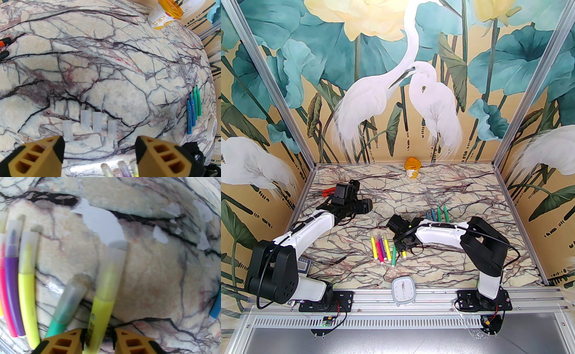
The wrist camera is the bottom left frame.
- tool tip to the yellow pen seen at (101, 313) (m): 0.020
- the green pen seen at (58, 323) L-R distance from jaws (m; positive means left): 0.037
